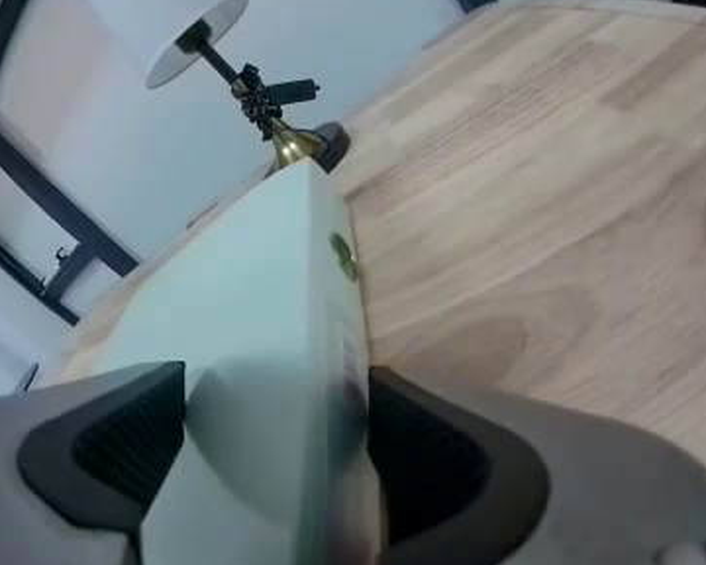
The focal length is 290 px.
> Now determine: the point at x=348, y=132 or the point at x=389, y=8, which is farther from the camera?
the point at x=389, y=8
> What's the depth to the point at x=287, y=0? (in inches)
approximately 20.9 inches
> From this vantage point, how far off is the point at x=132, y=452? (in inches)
approximately 2.4 inches
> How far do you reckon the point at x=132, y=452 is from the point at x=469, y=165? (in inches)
approximately 8.5 inches
